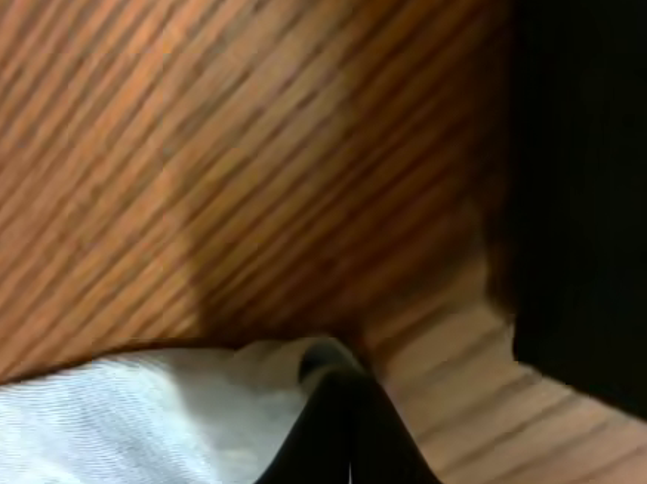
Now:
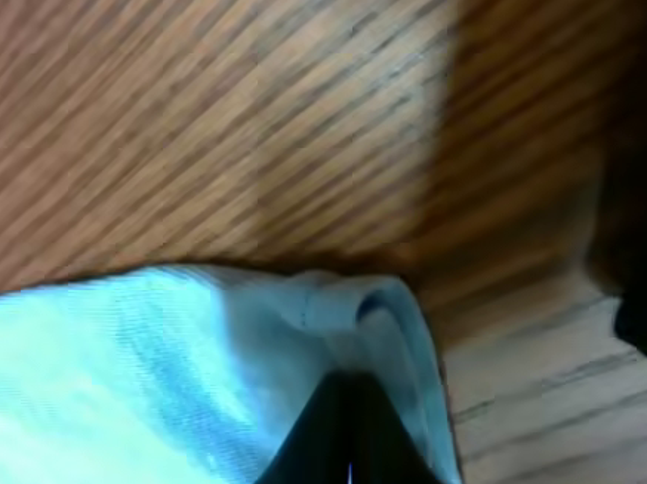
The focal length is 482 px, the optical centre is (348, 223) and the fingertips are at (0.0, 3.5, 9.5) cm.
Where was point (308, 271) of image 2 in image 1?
[253, 343]
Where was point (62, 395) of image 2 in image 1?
out of view
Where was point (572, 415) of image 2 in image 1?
[505, 429]
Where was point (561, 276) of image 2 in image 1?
[468, 310]
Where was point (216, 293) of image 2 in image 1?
[169, 373]
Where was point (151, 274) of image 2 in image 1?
[104, 365]
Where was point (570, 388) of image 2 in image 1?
[496, 406]
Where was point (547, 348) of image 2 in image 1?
[467, 373]
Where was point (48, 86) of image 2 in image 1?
out of view
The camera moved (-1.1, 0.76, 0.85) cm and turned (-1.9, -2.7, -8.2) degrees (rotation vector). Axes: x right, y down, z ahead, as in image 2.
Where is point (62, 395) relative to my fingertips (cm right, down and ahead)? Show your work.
In image 1: out of view, so can't triangulate
Depth by eye ≈ 11.6 cm
Right of the camera = (x - centre x) · depth / focal length = (62 - 348) · 11.6 / 482 = -6.9 cm
Down from the camera = (y - centre y) · depth / focal length = (395 - 223) · 11.6 / 482 = 4.1 cm
Offset = (right, down, depth) - fingertips = (-6.9, 4.1, 11.6) - (0.0, 3.5, 9.5) = (-6.9, 0.6, 2.1) cm
Would the fingertips close on that exact spot? no
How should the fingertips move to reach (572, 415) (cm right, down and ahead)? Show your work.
In image 1: (505, 429)
Lens distortion: small
With the camera's turn undone = (505, 429) rotated by (1.9, 2.7, 8.2) degrees = (498, 435)
Disparity in x = 498 - 572 = -74 px
Pixels from centre = 498 - 348 = 150 px
Depth = (focal length · move right - pixels from centre · move ahead) / disparity = (482 · (-1.1) - 150 · 0.85) / (-74) = (-530.2 - 127.5) / (-74) = -657.7 / (-74) = 8.9 cm
Right of the camera = (x - centre x) · depth / focal length = (572 - 348) · 8.9 / 482 = 4.1 cm
Down from the camera = (y - centre y) · depth / focal length = (415 - 223) · 8.9 / 482 = 3.5 cm
Offset = (right, down, depth) - fingertips = (4.1, 3.5, 8.9) - (0.0, 3.5, 9.5) = (4.1, 0.0, -0.6) cm
Would the fingertips close on that exact spot? maybe
